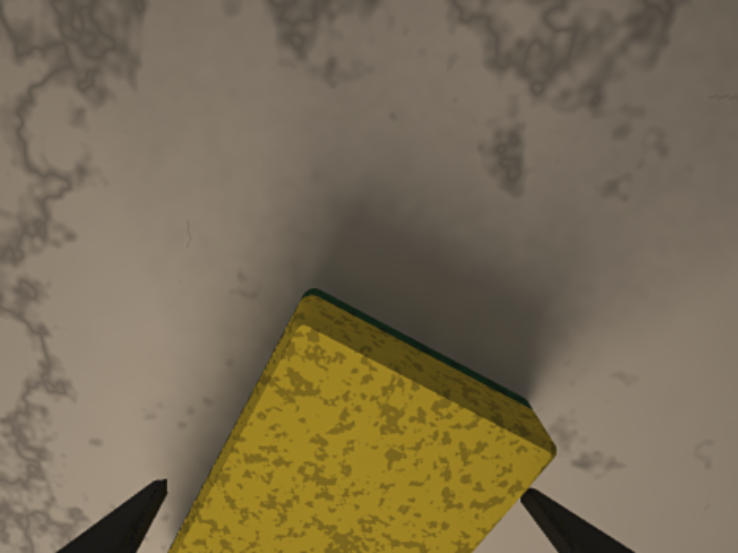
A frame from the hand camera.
### Would the gripper still be short of point (x=89, y=400) after advancing 7 centimeters in the direction it points? Write 1 for yes and 0 for no.
0

### how much sideways and how much vertical for the gripper to target point (x=89, y=400)
Tell me briefly.
Adjust 7.8 centimeters to the left and 1.3 centimeters up.

### Robot, how far are your fingertips from the sponge seen at (x=344, y=497)? Tell me briefly.
Something like 0.2 centimeters.

